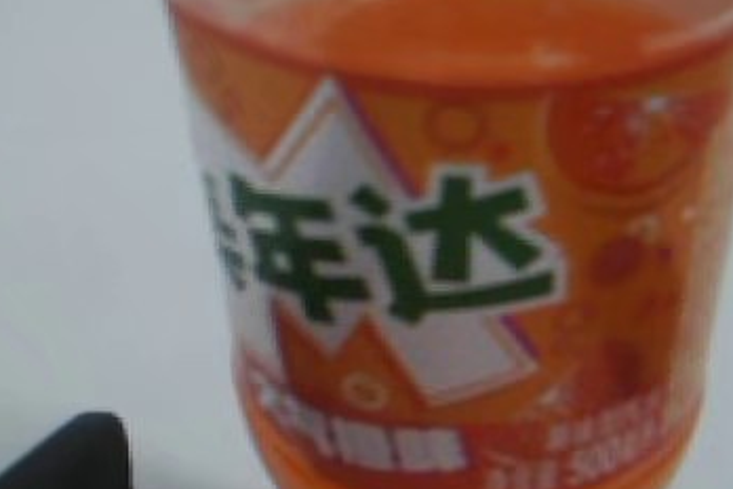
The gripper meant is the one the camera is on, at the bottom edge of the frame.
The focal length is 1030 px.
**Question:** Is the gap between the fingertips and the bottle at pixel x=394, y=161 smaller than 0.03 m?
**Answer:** Nope

